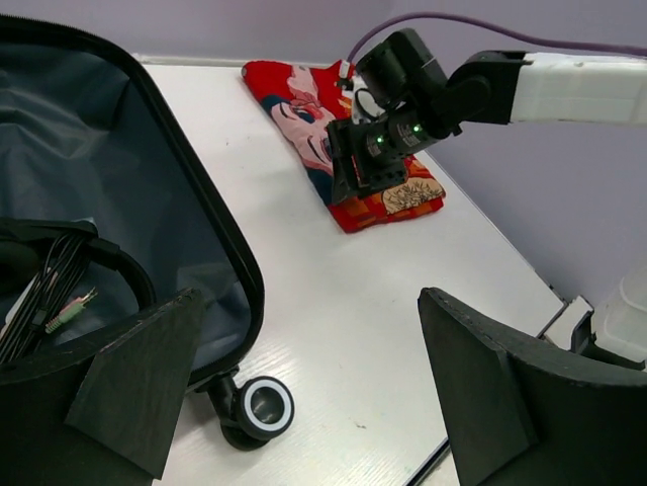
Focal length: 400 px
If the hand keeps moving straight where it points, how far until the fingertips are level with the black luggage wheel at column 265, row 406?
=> Roughly 33 mm ahead of the tips.
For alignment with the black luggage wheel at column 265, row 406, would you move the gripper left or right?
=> My answer: left.
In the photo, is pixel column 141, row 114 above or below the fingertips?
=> Pixel column 141, row 114 appears above the fingertips in the photo.
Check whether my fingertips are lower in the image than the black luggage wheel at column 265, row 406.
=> No.
